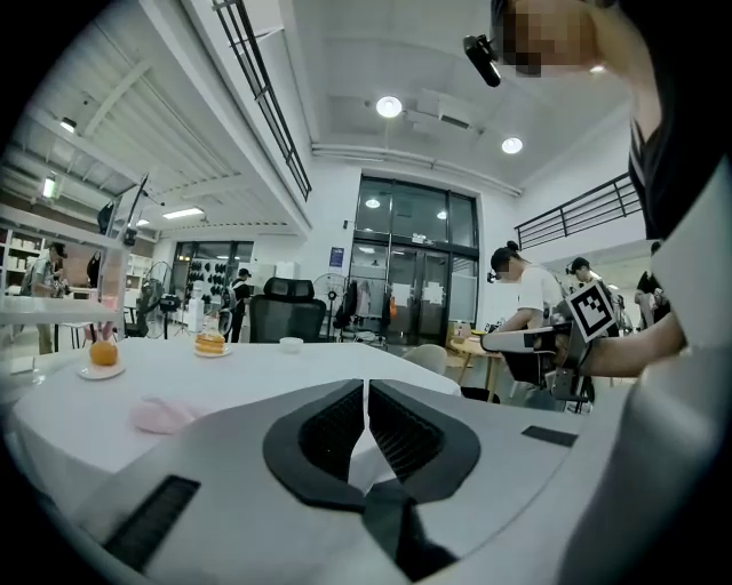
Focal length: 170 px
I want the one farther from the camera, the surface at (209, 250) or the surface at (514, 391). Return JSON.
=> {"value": "surface at (209, 250)"}
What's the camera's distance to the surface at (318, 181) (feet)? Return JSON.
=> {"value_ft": 13.0}
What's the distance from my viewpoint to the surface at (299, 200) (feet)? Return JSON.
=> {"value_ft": 9.3}
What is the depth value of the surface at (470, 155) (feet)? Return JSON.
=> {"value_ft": 11.9}
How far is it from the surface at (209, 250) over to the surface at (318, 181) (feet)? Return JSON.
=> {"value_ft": 11.9}
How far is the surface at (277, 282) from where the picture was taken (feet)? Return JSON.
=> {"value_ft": 3.9}
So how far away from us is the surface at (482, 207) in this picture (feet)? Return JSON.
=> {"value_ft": 13.7}
